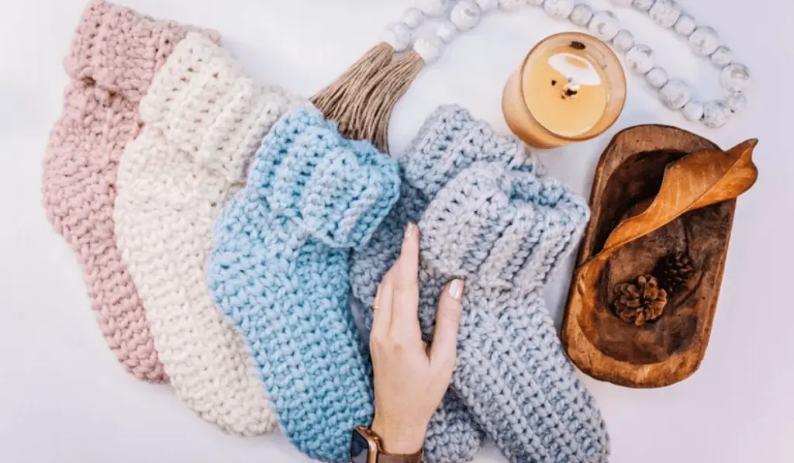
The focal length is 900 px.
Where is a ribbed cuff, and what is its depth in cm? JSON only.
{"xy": [500, 227], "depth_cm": 62.6}
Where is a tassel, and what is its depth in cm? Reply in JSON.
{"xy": [378, 101], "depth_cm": 68.3}
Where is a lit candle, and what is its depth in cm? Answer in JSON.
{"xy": [565, 91], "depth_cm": 64.0}
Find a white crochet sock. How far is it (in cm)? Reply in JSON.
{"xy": [184, 224], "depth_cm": 66.7}
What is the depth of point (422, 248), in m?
0.650
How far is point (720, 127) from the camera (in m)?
0.723
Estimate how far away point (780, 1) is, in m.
0.721
